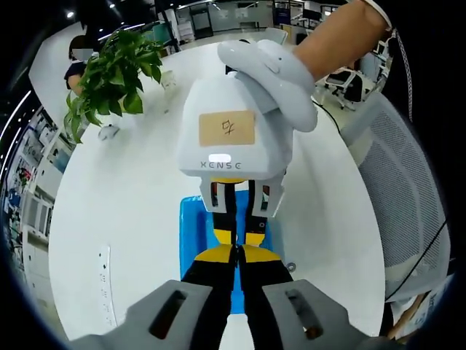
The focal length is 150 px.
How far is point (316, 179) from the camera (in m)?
0.27
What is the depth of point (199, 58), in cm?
75.8
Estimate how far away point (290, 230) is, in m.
0.23
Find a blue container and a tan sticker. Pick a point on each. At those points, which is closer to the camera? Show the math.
Blue container: pixel (198, 238), depth ≈ 22.9 cm
Tan sticker: pixel (222, 127), depth ≈ 6.5 cm
Depths: 6.5 < 22.9
Closer: tan sticker
